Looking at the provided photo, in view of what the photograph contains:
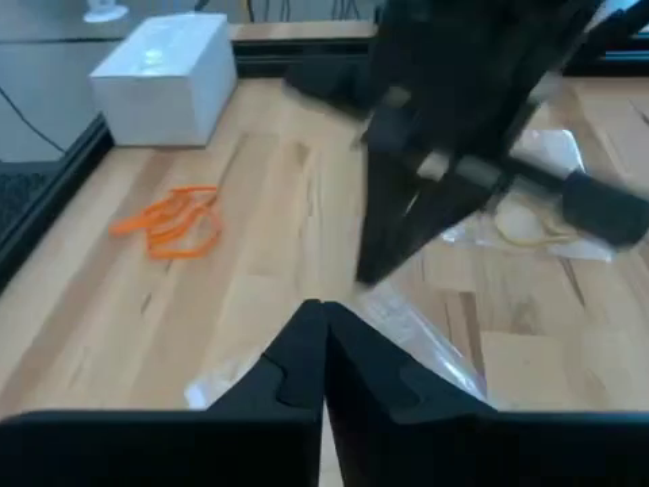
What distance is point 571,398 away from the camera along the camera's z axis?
0.263 meters

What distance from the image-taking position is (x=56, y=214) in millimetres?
384

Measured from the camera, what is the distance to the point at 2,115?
196.8 centimetres

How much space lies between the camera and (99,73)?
40.5cm

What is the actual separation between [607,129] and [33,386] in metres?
0.537

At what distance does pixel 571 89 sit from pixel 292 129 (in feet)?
1.004

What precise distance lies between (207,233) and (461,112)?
0.245 meters

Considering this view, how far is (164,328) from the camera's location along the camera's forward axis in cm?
30.0

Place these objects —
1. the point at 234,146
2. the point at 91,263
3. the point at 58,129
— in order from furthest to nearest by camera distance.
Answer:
the point at 58,129, the point at 234,146, the point at 91,263

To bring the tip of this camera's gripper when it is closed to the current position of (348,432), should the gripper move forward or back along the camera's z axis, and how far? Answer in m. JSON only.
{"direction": "back", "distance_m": 0.031}

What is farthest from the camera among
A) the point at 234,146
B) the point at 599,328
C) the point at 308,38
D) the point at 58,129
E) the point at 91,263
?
the point at 58,129

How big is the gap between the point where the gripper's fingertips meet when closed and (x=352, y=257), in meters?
0.233

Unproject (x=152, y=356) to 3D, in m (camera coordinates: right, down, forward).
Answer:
(-0.116, 0.076, 0.285)

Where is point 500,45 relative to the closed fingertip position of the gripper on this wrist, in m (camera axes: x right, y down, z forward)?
(0.061, -0.089, 0.048)

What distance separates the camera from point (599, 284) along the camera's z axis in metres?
0.319

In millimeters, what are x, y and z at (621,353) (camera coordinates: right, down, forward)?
(180, 67, 282)

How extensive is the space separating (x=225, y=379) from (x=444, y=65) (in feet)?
0.706

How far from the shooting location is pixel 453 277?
32.6 centimetres

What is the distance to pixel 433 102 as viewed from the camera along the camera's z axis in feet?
0.587

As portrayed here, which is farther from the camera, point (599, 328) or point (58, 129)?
point (58, 129)

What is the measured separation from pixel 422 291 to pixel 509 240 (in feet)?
0.284

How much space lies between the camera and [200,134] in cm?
44.0

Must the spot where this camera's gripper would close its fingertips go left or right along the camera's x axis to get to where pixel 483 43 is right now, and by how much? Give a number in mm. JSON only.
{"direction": "right", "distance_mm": 55}

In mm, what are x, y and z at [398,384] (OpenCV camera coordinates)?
(11, 21, 66)

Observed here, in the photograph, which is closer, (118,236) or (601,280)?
(601,280)

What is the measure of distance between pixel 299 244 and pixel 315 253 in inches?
0.66

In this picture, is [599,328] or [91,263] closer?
[599,328]
